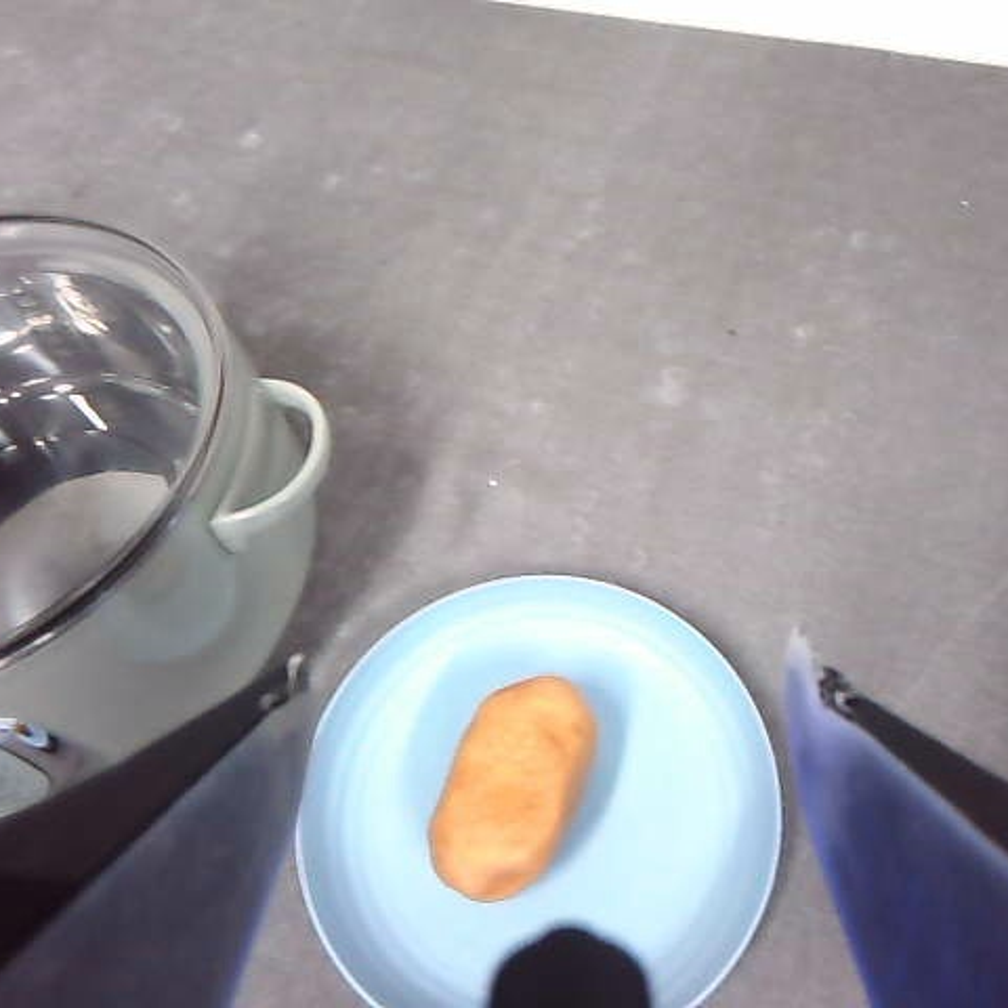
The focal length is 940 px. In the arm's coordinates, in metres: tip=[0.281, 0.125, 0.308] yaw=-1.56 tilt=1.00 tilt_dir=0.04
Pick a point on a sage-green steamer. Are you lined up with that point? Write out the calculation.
Sage-green steamer: pixel (240, 553)
Spot straight below the gripper: (576, 1006)
Gap right in the image: about -0.132 m
Gap up in the image: about 0.146 m
Image right, in the arm's axes = (cos(yaw), sin(yaw)) = (cos(-1.56), sin(-1.56)) = (0.011, -1.000)
Image up, in the arm's axes = (-sin(yaw), cos(yaw)) = (1.000, 0.011)
Move = gap right * image right + gap up * image up = -0.132 * (0.011, -1.000) + 0.146 * (1.000, 0.011) = (0.145, 0.134) m
Target = tip + move = (0.281, 0.125) + (0.145, 0.134) = (0.426, 0.259) m
Distance to move = sqrt(0.145^2 + 0.134^2) = 0.197 m
Lined up (within 0.02 m)? 0.197 >= 0.02, so no
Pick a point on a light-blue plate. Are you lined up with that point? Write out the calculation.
Light-blue plate: pixel (685, 841)
Spot straight below the gripper: (576, 1006)
Gap right in the image: about 0.046 m
Gap up in the image: about 0.060 m
Image right, in the arm's axes = (cos(yaw), sin(yaw)) = (cos(-1.56), sin(-1.56)) = (0.011, -1.000)
Image up, in the arm's axes = (-sin(yaw), cos(yaw)) = (1.000, 0.011)
Move = gap right * image right + gap up * image up = 0.046 * (0.011, -1.000) + 0.060 * (1.000, 0.011) = (0.061, -0.045) m
Target = tip + move = (0.281, 0.125) + (0.061, -0.045) = (0.342, 0.080) m
Distance to move = sqrt(0.061^2 + (-0.045)^2) = 0.076 m
Lined up (within 0.02 m)? 0.076 >= 0.02, so no
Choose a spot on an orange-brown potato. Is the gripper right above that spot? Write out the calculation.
Orange-brown potato: pixel (511, 782)
Spot straight below the gripper: (576, 1006)
Gap right in the image: about -0.023 m
Gap up in the image: about 0.067 m
Image right, in the arm's axes = (cos(yaw), sin(yaw)) = (cos(-1.56), sin(-1.56)) = (0.011, -1.000)
Image up, in the arm's axes = (-sin(yaw), cos(yaw)) = (1.000, 0.011)
Move = gap right * image right + gap up * image up = -0.023 * (0.011, -1.000) + 0.067 * (1.000, 0.011) = (0.067, 0.024) m
Target = tip + move = (0.281, 0.125) + (0.067, 0.024) = (0.348, 0.149) m
Distance to move = sqrt(0.067^2 + 0.024^2) = 0.071 m
Lined up (within 0.02 m)? 0.071 >= 0.02, so no
